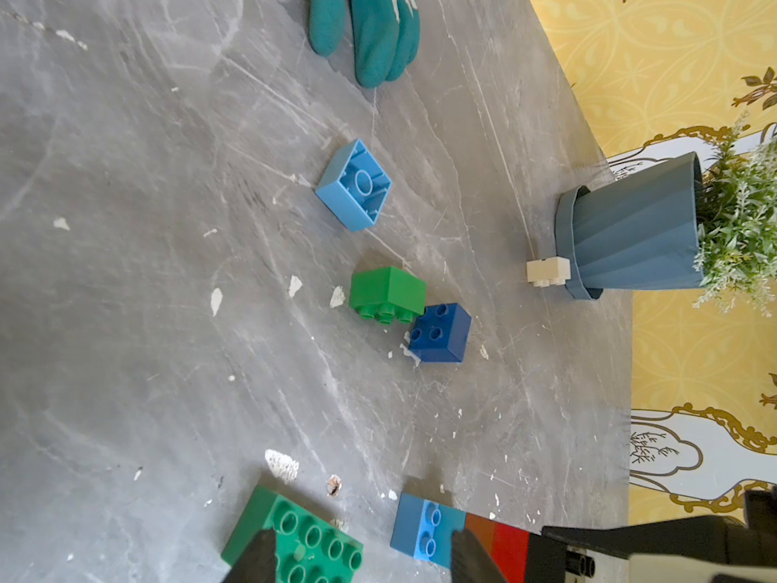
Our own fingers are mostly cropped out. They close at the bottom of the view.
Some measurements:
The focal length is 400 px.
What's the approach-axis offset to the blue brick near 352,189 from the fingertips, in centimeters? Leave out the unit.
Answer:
16.0
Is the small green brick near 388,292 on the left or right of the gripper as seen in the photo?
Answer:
right
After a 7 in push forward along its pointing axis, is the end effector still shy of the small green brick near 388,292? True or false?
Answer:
false
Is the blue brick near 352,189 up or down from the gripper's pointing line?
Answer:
up
